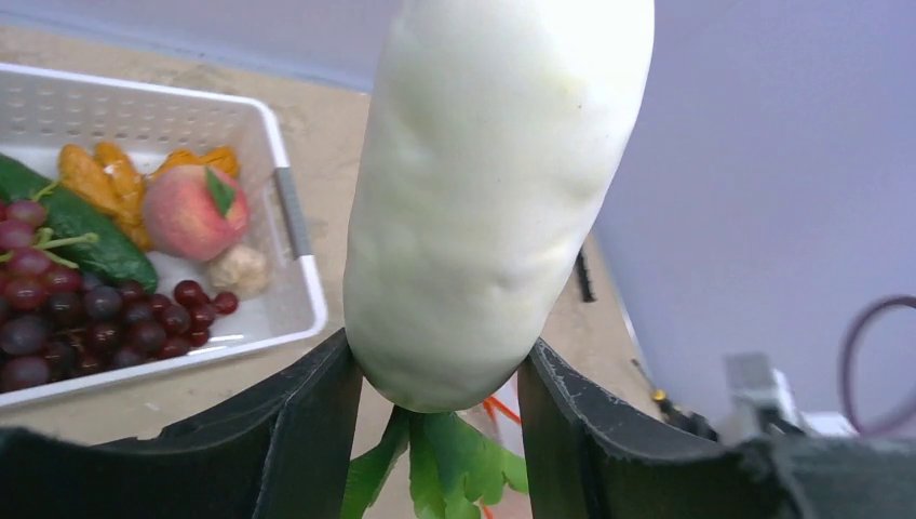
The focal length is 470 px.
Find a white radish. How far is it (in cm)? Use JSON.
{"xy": [507, 94], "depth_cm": 7.8}
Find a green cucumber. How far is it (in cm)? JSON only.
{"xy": [109, 258], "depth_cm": 32.2}
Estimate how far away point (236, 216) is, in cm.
35.6
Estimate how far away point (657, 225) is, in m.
0.815
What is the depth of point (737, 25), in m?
0.706
